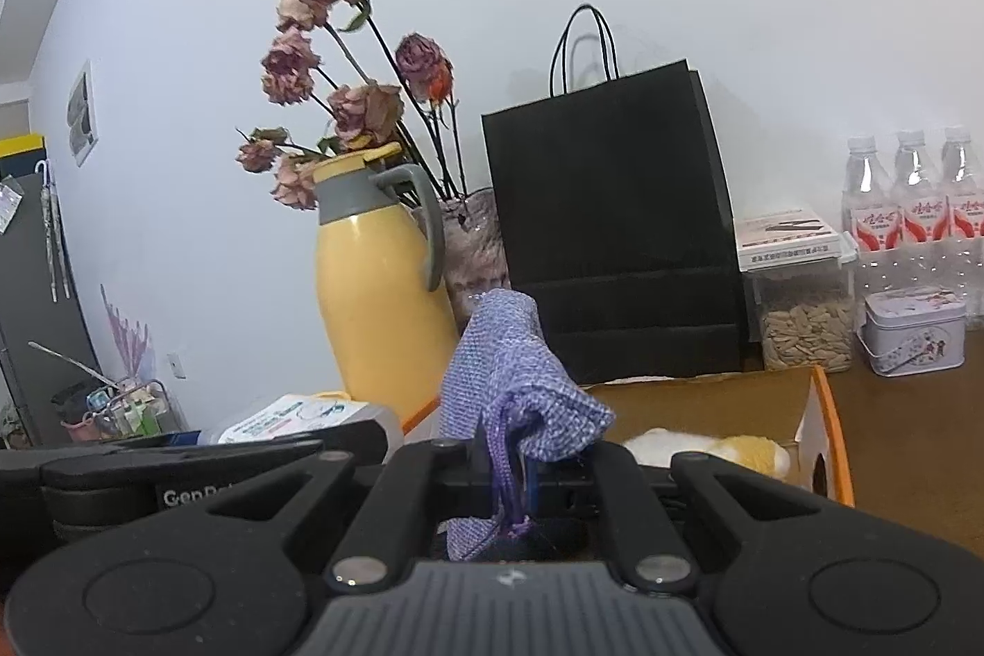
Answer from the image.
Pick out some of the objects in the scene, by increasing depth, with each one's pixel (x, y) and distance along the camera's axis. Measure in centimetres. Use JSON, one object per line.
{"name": "white yellow plush toy", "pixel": [656, 447], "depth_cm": 31.5}
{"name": "cardboard box", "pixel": [794, 408], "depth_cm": 34.6}
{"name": "clear plastic bottle", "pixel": [920, 195], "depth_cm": 41.3}
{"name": "clear plastic bottle", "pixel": [871, 214], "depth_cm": 44.0}
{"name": "clear plastic food container", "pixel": [806, 309], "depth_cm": 44.1}
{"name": "dried rose", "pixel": [290, 51], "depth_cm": 48.4}
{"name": "dried rose", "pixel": [426, 69], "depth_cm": 48.5}
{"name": "yellow thermos jug", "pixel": [385, 307], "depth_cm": 49.4}
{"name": "black paper bag", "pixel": [613, 200], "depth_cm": 51.7}
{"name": "dried rose", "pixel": [367, 115], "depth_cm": 51.9}
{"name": "dried rose", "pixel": [294, 187], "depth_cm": 55.9}
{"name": "dried rose", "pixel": [293, 87], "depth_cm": 58.4}
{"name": "flower vase", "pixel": [476, 264], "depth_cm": 60.5}
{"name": "dried rose", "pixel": [256, 155], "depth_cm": 64.3}
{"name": "dried rose", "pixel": [277, 135], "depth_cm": 65.4}

